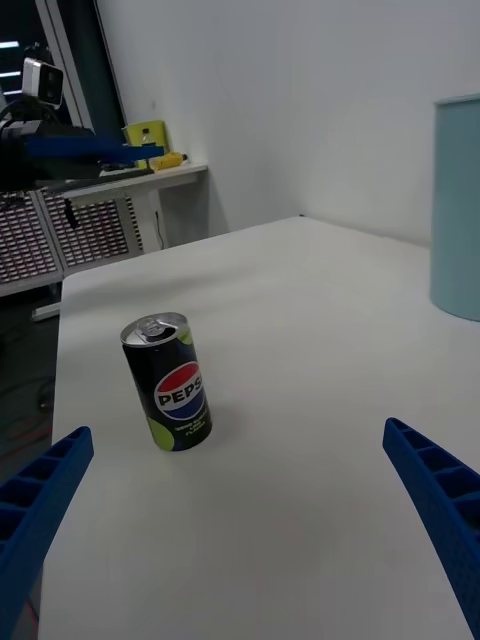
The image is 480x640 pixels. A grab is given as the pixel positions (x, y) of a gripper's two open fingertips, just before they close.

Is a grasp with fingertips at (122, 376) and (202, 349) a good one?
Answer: Yes

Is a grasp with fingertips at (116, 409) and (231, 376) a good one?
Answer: No

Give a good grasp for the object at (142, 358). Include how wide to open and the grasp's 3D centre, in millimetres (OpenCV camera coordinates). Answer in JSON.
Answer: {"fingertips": [[117, 375], [207, 349]], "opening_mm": 73, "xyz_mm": [-57, 30, 309]}

